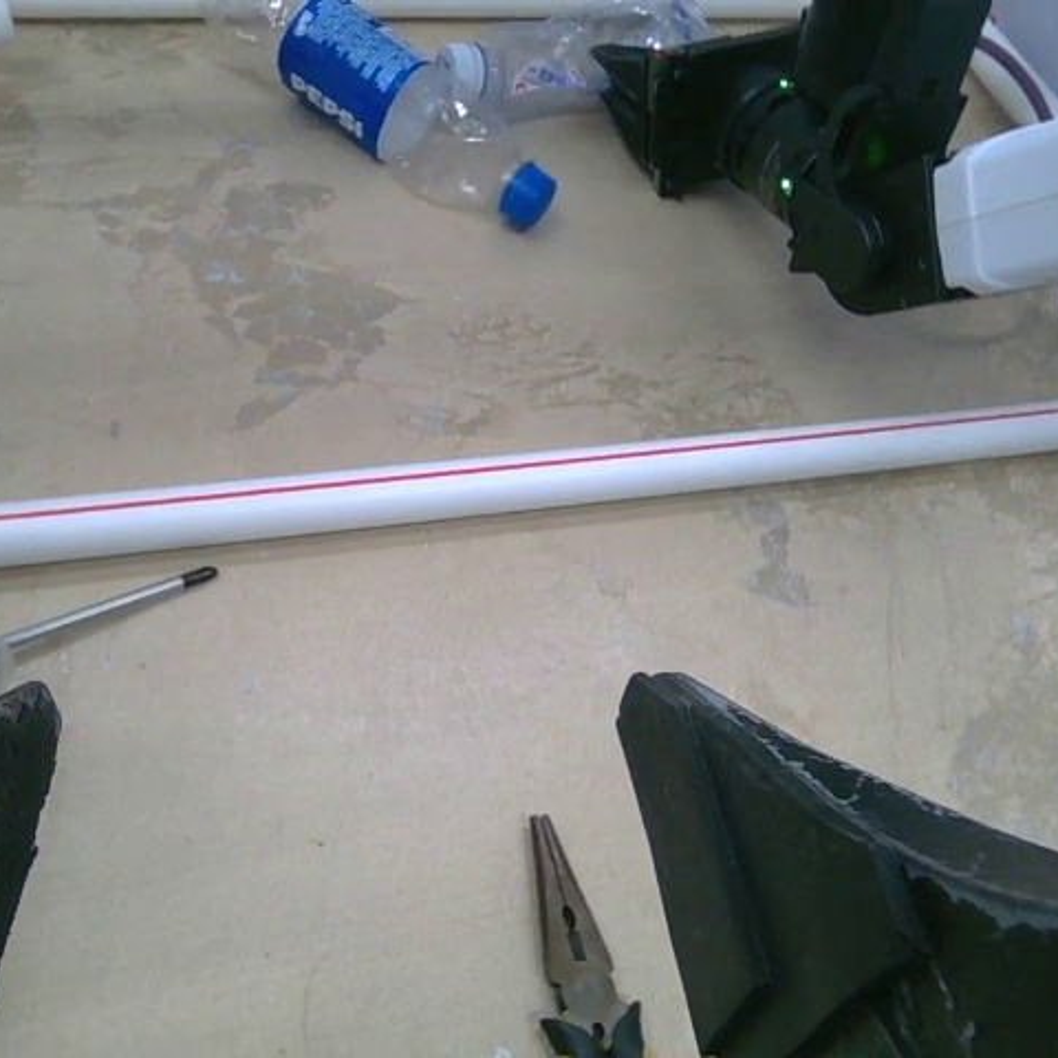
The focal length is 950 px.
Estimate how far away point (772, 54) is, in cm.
47.7
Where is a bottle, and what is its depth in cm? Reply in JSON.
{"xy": [375, 89], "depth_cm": 50.4}
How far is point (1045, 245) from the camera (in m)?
0.343
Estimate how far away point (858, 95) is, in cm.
38.7
